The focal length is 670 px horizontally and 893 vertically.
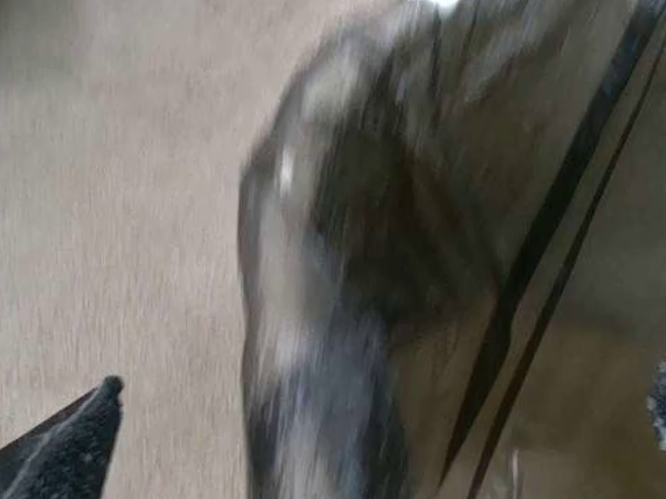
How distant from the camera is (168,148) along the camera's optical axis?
476mm

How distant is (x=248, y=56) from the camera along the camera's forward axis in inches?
21.35

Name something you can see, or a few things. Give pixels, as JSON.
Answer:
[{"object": "black bag liner", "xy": [554, 248]}]

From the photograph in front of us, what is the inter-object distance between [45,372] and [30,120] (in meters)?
0.17

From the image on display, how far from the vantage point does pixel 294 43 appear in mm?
564

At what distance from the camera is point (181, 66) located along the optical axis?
526mm

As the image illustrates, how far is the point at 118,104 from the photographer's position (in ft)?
1.62

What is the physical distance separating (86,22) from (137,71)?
0.201ft

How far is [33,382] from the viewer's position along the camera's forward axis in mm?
361

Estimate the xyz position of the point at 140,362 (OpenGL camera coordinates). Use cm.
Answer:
(-11.2, -5.0, -38.0)

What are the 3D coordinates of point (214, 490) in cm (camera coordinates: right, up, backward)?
(-6.3, -9.6, -34.3)

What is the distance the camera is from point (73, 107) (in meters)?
0.49

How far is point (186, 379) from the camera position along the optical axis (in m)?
0.38
